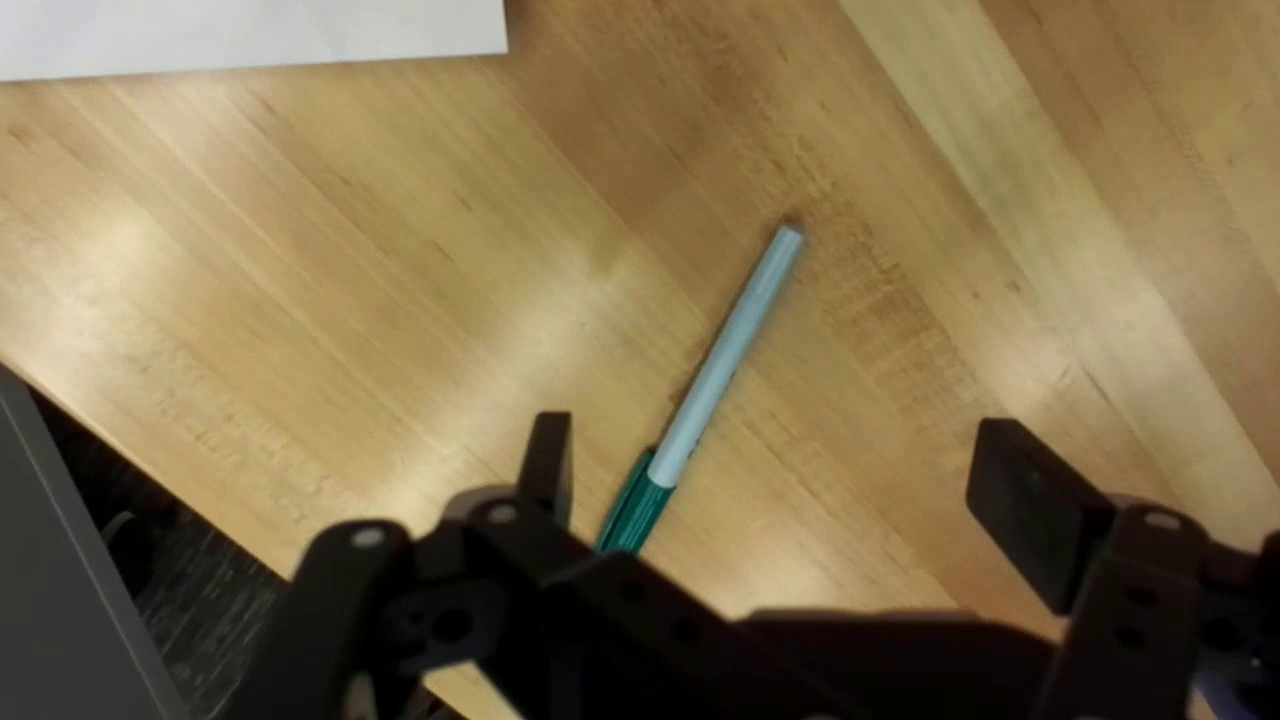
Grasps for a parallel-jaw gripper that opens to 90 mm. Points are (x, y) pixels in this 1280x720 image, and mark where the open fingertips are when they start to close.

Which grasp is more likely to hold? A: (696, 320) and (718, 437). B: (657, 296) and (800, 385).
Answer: B

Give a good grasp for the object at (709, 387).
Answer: [[656, 370], [748, 412]]

